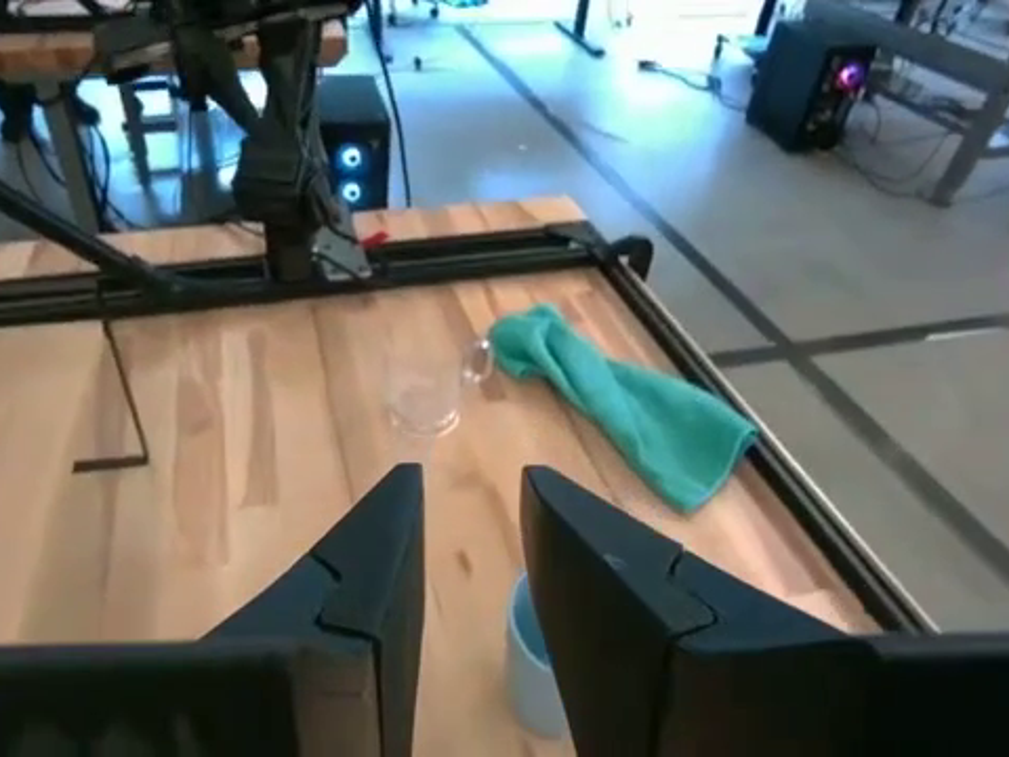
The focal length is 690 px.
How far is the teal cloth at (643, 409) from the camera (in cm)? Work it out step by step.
True size ~ 24.5 cm
Edges: (524, 314), (726, 476)
Size in pixels = sqrt((726 - 524)**2 + (476 - 314)**2) = 259 px
Distance from the camera = focal length * true size / size in pixels = 690 * 24.5 / 259 = 65.3 cm
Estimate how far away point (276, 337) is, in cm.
71.7
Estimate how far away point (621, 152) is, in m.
3.134
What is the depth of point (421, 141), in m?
3.140
